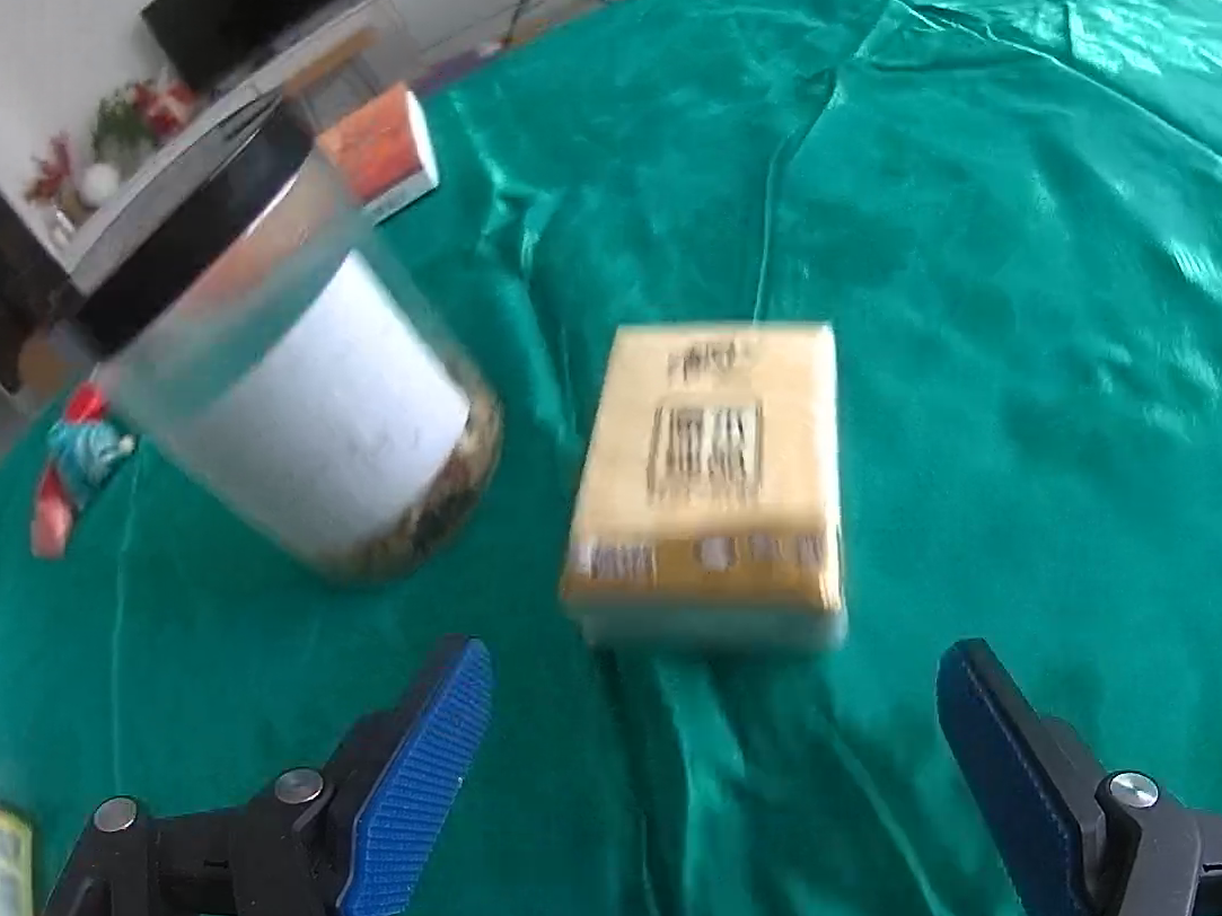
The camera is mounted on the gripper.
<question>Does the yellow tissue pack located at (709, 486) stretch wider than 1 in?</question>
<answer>yes</answer>
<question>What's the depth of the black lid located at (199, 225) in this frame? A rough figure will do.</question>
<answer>Its depth is about 4 in.</answer>
